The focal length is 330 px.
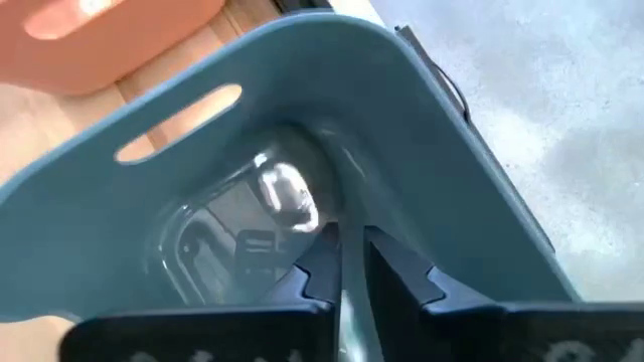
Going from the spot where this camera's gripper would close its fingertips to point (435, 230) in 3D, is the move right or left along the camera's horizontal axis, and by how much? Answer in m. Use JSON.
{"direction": "right", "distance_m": 0.035}

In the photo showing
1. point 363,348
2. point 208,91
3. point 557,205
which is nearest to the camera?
point 208,91

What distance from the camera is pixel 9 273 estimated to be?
8.9cm

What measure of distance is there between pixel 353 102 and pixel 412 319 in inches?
3.46

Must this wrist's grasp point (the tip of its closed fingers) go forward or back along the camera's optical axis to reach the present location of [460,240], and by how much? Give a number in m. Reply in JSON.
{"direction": "forward", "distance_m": 0.019}

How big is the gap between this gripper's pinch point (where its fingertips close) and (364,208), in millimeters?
47

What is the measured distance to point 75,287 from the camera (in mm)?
109

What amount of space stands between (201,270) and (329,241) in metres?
0.087

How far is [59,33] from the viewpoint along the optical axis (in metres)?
0.118

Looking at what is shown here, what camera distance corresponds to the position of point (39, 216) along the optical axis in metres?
0.093

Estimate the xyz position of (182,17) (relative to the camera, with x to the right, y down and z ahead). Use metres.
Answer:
(-0.068, -0.076, 0.150)

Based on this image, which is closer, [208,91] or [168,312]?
[168,312]

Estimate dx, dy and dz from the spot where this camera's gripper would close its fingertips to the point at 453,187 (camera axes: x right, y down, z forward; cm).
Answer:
(3.2, -1.6, 0.3)

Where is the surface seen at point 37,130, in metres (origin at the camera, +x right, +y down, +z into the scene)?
(-0.146, -0.025, 0.162)

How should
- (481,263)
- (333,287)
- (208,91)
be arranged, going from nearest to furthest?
(333,287) < (208,91) < (481,263)

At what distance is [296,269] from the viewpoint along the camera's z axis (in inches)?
2.80

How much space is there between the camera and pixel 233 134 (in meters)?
0.134

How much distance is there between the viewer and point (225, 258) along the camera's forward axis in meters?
0.150

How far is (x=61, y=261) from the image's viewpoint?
10.4 cm

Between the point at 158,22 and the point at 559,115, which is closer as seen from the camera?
the point at 158,22

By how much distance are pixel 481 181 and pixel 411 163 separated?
0.108ft

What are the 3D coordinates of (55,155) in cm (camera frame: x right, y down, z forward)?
(-7.1, -0.7, 8.4)

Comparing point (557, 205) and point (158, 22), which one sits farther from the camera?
point (557, 205)

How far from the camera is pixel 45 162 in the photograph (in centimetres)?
8.4

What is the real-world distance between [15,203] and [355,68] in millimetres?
104

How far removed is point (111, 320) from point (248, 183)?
0.121m

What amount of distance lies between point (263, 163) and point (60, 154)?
8.0cm
